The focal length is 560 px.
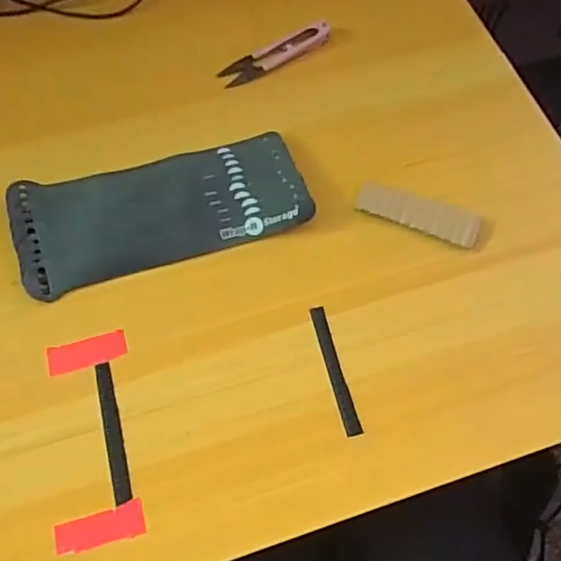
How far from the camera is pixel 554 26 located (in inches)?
43.88

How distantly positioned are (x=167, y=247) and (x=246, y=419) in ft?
0.427

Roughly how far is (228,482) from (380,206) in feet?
0.687

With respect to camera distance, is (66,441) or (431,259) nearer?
(66,441)

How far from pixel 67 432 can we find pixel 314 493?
15.0 centimetres

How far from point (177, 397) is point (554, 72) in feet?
3.740

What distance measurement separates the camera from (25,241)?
1.245 ft

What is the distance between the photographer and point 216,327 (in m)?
0.366

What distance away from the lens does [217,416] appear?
34.2 cm

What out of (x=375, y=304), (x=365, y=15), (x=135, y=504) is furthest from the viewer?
(x=365, y=15)

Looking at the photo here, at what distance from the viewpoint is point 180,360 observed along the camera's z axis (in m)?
0.355

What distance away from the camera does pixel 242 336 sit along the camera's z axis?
1.195ft

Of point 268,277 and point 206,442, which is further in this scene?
point 268,277

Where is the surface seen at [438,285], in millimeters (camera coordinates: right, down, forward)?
(107, 3, 379)

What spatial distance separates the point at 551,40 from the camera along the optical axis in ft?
3.721

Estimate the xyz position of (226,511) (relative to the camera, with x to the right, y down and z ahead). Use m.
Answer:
(-0.031, 0.131, 0.318)

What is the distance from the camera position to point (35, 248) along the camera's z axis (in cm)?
37.9

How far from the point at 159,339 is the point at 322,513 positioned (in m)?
0.145

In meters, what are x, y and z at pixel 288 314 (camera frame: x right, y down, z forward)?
(0.005, 0.022, 0.368)

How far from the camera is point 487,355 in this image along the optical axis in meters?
0.367

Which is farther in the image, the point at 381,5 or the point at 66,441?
the point at 381,5

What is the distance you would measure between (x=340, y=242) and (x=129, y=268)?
145mm

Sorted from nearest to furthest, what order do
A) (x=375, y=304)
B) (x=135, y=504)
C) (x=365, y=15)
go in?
(x=135, y=504) < (x=375, y=304) < (x=365, y=15)
